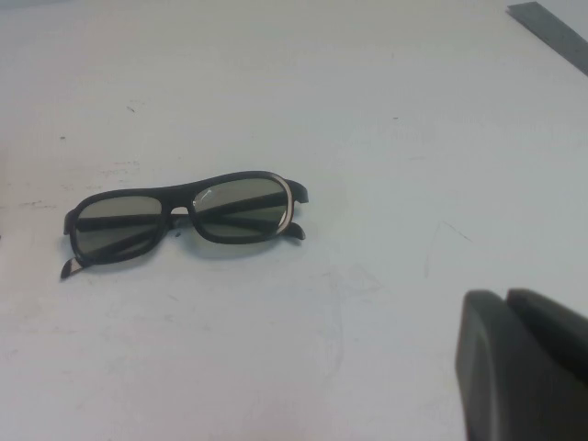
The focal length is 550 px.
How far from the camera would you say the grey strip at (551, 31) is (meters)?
0.490 meters

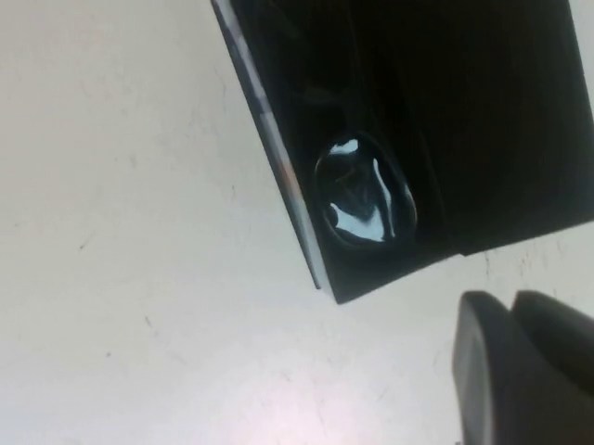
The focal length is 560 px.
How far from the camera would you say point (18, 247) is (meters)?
0.251 meters

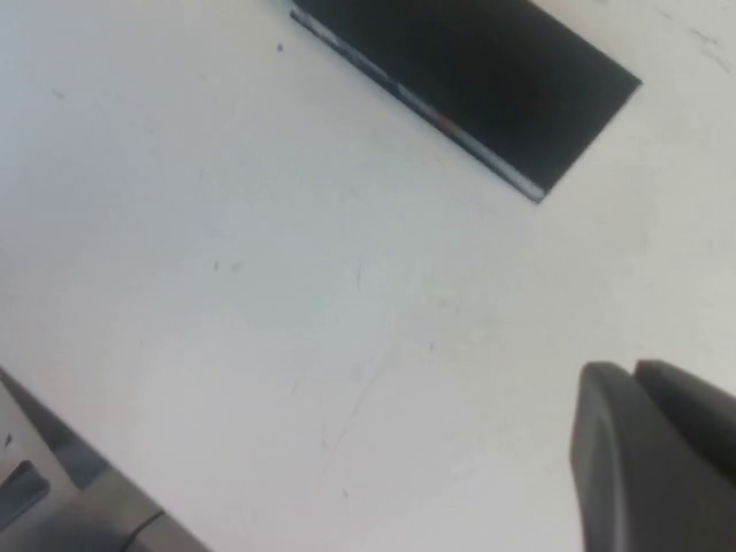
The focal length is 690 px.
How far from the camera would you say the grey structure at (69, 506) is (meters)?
0.383 meters

